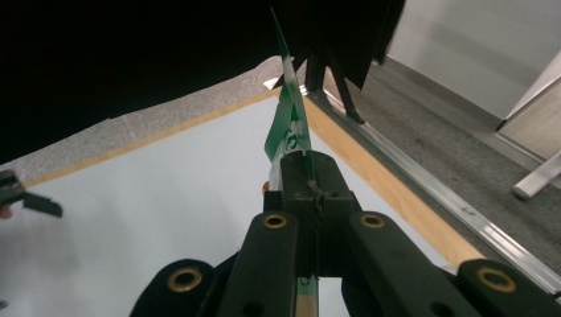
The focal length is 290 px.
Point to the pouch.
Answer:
[289, 126]

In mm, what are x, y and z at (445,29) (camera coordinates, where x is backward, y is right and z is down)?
(-1419, 822, -640)

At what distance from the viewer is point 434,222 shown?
41.6 centimetres

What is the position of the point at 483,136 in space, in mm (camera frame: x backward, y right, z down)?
(-1397, 996, -105)

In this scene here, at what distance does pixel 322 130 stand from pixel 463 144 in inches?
45.21

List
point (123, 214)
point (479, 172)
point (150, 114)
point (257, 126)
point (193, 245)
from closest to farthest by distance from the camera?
point (193, 245)
point (123, 214)
point (257, 126)
point (479, 172)
point (150, 114)

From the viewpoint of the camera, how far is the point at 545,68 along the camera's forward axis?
1.164 meters

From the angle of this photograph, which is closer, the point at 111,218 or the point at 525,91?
the point at 111,218

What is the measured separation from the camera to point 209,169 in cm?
45.3

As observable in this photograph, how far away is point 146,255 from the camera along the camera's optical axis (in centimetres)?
36.3

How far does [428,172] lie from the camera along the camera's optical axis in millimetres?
1247

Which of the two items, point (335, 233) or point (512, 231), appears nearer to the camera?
point (335, 233)

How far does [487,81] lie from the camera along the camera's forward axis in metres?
1.363

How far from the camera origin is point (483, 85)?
4.547ft

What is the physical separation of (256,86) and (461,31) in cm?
107.9

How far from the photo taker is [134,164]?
45.6 cm

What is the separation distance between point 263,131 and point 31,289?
1.229 ft

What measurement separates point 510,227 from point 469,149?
1.303 ft
